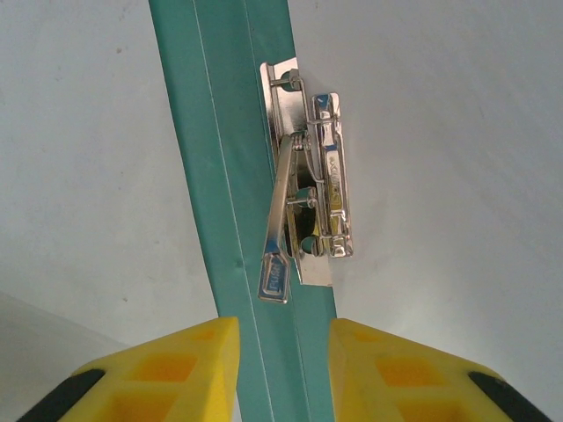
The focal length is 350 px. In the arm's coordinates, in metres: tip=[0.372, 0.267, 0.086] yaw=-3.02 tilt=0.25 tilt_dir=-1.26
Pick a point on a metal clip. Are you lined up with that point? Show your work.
Metal clip: at (310, 210)
Where the gripper would land: (290, 255)
Offset right in the image ≈ 0.008 m
Offset up in the image ≈ 0.020 m
Image right, in the arm's axes = (cos(yaw), sin(yaw)) = (cos(-3.02), sin(-3.02)) = (-0.993, -0.121)
Image up, in the arm's axes = (-sin(yaw), cos(yaw)) = (0.121, -0.993)
Move = offset right * image right + offset up * image up = 0.008 * (-0.993, -0.121) + 0.020 * (0.121, -0.993) = (-0.006, -0.021) m
Target = tip + move = (0.372, 0.267) + (-0.006, -0.021) = (0.366, 0.246) m
Distance to move = sqrt((-0.006)^2 + (-0.021)^2) = 0.022 m
Lined up (within 0.02 m)? 0.022 >= 0.02, so no
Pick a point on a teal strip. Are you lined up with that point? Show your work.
Teal strip: at (214, 41)
Where the gripper would land: (290, 255)
Offset right in the image ≈ -0.032 m
Offset up in the image ≈ 0.090 m
Image right, in the arm's axes = (cos(yaw), sin(yaw)) = (cos(-3.02), sin(-3.02)) = (-0.993, -0.121)
Image up, in the arm's axes = (-sin(yaw), cos(yaw)) = (0.121, -0.993)
Move = offset right * image right + offset up * image up = -0.032 * (-0.993, -0.121) + 0.090 * (0.121, -0.993) = (0.043, -0.085) m
Target = tip + move = (0.372, 0.267) + (0.043, -0.085) = (0.415, 0.182) m
Distance to move = sqrt(0.043^2 + (-0.085)^2) = 0.095 m
Lined up (within 0.02 m)? 0.095 >= 0.02, so no
